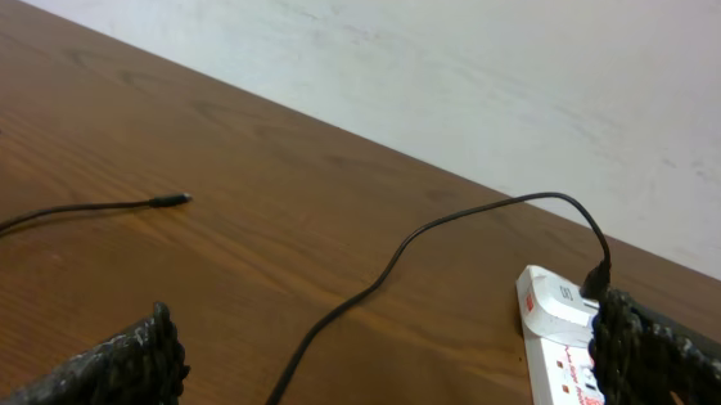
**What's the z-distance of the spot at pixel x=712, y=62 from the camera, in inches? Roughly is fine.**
19 inches.

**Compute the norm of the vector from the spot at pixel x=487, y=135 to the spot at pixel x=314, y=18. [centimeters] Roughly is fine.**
29 centimeters.

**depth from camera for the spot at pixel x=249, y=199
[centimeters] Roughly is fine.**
42 centimeters.

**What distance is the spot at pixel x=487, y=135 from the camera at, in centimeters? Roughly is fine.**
58 centimeters.

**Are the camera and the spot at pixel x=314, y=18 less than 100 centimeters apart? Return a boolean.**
True

